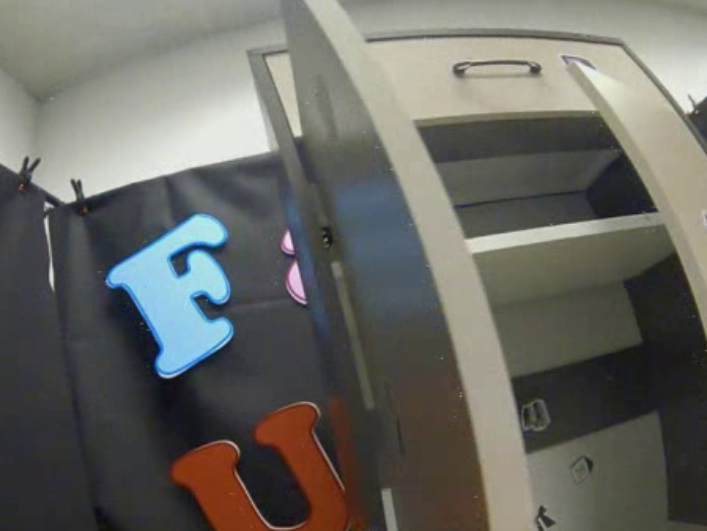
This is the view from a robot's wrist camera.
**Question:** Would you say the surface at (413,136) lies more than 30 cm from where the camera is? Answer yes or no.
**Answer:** No.

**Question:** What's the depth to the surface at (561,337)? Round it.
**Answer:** That's 67 cm.

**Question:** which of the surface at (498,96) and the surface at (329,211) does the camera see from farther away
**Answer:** That would be the surface at (498,96).

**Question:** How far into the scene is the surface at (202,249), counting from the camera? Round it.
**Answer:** Around 104 cm.

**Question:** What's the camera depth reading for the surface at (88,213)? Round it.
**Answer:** 106 cm from the camera.

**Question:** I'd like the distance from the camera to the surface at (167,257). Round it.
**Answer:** 102 cm or so.

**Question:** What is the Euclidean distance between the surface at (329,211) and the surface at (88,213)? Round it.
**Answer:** About 87 cm, straight-line.

